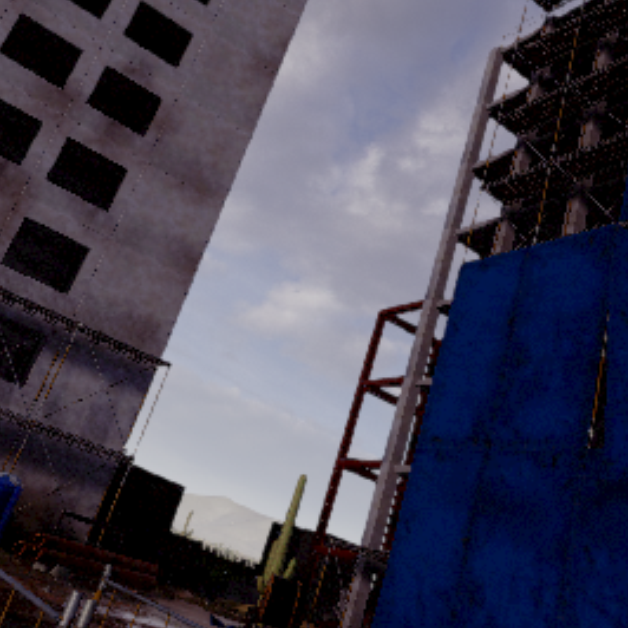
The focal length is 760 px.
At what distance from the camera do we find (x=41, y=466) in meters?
29.9

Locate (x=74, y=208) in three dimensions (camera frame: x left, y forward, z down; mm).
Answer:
(10050, 31653, -4558)

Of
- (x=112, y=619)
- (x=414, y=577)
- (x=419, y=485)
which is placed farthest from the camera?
(x=419, y=485)

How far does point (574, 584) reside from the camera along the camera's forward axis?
21.7 m

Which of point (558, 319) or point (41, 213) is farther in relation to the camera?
point (41, 213)

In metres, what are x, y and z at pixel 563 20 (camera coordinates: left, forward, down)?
(-13.01, 37.80, -15.42)

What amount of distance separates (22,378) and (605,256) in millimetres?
24350

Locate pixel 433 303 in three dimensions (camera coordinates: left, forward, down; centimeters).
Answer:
(-575, 3625, -68)

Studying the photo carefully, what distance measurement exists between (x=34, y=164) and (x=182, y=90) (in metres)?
8.00

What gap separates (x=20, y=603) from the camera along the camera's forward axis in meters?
16.1

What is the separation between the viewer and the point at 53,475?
30.1m

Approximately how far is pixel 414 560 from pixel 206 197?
1813 centimetres

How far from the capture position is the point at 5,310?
97.8ft

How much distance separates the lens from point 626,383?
885 inches

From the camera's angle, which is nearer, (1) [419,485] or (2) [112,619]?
(2) [112,619]

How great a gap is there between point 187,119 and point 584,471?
75.7 feet

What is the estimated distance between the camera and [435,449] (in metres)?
28.8

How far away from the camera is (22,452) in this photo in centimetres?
2959

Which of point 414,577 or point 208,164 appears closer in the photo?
point 414,577

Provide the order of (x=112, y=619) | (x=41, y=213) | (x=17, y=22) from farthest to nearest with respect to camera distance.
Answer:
(x=17, y=22) > (x=41, y=213) > (x=112, y=619)

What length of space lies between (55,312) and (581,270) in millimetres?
19485

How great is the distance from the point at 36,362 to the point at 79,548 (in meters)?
7.61

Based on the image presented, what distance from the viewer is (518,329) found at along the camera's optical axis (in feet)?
91.2
